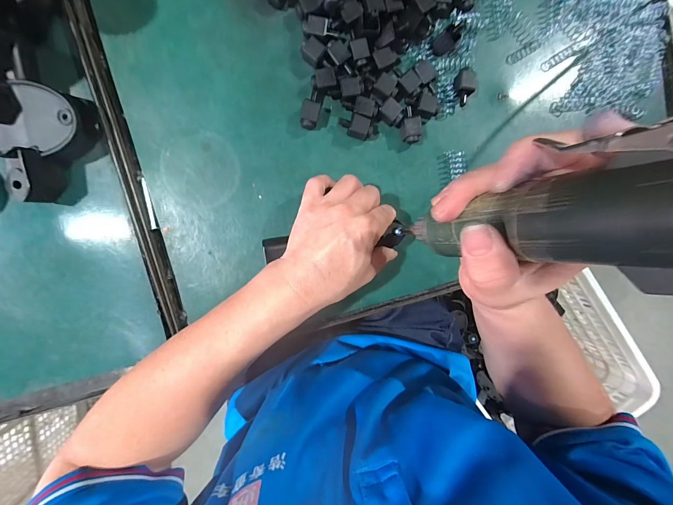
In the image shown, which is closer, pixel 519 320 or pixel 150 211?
pixel 519 320

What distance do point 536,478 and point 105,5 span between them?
1.851 ft

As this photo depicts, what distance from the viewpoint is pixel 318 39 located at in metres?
0.311

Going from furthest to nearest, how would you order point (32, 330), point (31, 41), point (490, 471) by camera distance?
1. point (32, 330)
2. point (31, 41)
3. point (490, 471)

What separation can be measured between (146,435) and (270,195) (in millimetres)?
239

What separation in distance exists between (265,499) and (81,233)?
1.016ft

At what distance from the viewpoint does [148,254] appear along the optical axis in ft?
1.062

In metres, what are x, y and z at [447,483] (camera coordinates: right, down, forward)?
(0.074, 0.154, 0.203)

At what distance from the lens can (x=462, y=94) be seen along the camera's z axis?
0.333m

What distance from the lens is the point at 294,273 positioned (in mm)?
253

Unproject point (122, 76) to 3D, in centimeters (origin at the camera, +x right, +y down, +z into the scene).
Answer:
(-21.9, -18.0, 31.2)

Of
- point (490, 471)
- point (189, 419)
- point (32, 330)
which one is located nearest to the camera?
point (490, 471)

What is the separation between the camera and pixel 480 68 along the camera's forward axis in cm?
34.4

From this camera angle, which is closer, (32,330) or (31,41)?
(31,41)

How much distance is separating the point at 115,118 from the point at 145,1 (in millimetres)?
124

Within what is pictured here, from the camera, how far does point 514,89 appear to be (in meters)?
0.348

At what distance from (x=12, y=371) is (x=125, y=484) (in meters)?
0.233

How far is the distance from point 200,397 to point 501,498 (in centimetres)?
22.2

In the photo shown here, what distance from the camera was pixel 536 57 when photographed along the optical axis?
350 mm

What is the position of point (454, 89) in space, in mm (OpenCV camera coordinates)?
(129, -178, 333)

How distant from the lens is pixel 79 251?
32.2cm

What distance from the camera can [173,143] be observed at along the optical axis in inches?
12.81

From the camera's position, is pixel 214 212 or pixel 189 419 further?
pixel 214 212
